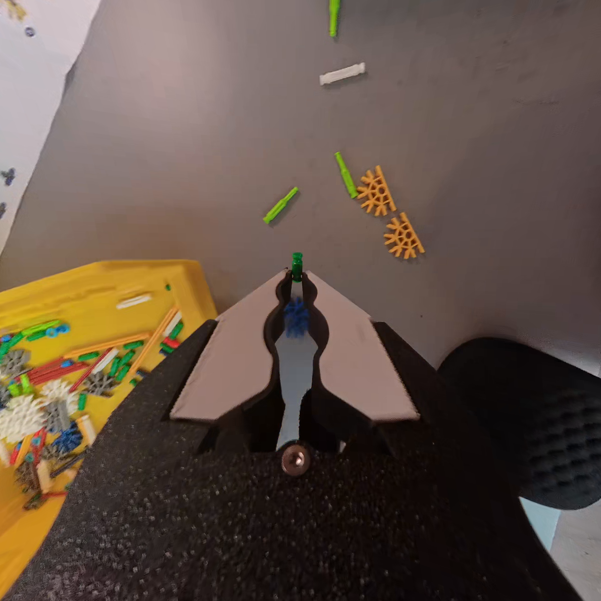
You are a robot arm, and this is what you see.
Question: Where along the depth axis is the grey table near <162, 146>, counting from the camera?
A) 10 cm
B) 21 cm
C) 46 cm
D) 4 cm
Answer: B

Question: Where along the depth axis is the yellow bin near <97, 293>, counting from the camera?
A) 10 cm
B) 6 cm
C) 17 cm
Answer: C

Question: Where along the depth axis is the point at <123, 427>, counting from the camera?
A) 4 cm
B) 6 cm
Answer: B

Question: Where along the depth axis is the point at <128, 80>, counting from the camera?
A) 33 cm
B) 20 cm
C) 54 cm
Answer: B

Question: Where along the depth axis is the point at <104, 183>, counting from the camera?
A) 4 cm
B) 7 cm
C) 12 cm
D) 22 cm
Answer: D

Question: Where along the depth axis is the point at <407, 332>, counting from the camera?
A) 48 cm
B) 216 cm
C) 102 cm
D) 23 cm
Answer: D

